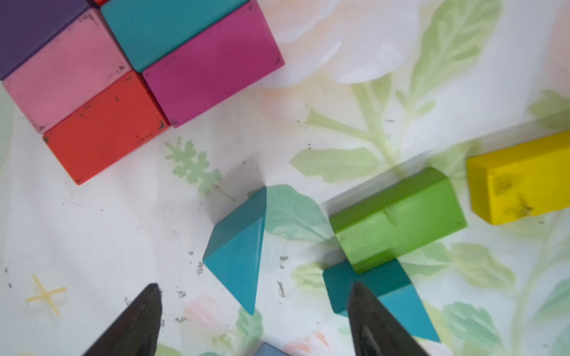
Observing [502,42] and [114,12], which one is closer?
[114,12]

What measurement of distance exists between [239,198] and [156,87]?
70mm

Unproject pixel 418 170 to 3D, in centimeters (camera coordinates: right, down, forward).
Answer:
(7.0, -0.5, 14.9)

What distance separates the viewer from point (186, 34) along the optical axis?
4.20 inches

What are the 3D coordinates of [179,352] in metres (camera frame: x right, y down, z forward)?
(-0.076, 0.115, 0.192)

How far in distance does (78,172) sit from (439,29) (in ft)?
0.621

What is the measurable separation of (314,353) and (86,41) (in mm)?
219

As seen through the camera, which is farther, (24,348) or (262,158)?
(24,348)

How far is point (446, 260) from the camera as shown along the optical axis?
6.66 inches

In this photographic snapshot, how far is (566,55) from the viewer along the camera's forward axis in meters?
0.131

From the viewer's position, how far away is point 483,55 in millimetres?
129

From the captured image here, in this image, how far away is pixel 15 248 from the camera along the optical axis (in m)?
0.159

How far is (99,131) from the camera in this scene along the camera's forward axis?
121mm

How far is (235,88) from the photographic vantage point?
0.116m

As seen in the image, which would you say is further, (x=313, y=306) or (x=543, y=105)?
(x=313, y=306)

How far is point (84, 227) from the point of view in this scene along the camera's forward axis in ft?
0.509

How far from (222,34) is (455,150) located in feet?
0.421

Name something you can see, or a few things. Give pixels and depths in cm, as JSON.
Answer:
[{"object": "teal triangle", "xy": [240, 252], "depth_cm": 12.8}, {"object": "yellow block", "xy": [554, 171], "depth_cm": 13.5}, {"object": "green block", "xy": [399, 220], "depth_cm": 14.2}]
